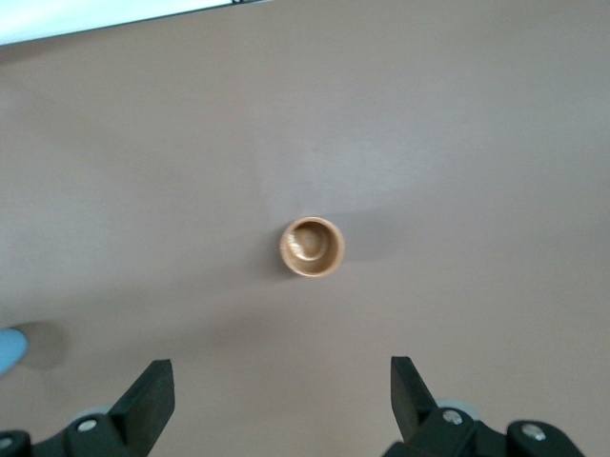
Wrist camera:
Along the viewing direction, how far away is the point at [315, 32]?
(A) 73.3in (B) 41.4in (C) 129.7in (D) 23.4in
(D) 23.4in
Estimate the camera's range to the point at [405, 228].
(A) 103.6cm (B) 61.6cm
(B) 61.6cm
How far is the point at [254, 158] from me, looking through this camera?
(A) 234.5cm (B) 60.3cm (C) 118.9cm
(B) 60.3cm
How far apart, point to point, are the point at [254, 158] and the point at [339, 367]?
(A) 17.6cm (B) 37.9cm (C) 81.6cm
(B) 37.9cm
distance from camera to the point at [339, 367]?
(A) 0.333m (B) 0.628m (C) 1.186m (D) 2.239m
(B) 0.628m
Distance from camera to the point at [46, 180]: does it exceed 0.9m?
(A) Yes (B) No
(B) No
